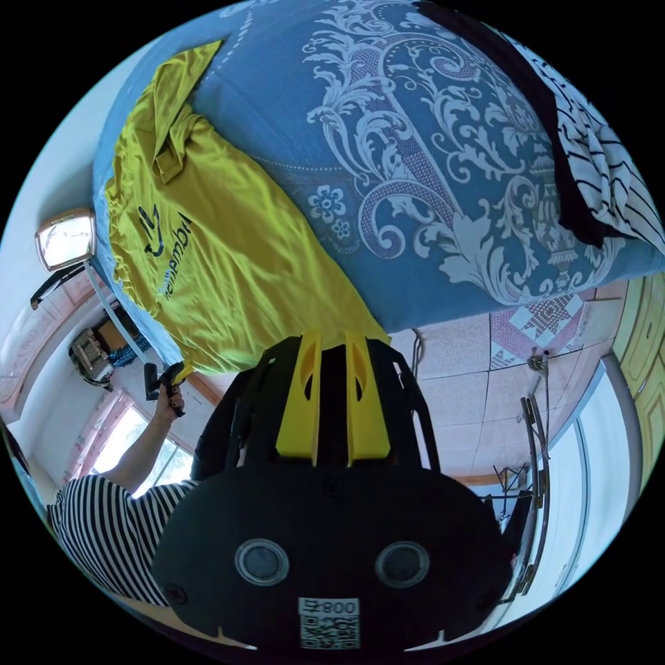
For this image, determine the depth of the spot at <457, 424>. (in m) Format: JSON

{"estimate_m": 1.320}

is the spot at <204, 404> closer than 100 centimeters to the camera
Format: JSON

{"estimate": false}

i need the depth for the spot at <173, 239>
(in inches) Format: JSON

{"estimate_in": 11.6}

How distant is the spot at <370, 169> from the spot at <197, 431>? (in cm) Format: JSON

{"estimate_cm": 418.6}

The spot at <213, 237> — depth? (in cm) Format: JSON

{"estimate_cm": 24.9}

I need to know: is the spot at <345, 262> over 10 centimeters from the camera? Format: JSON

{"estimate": true}

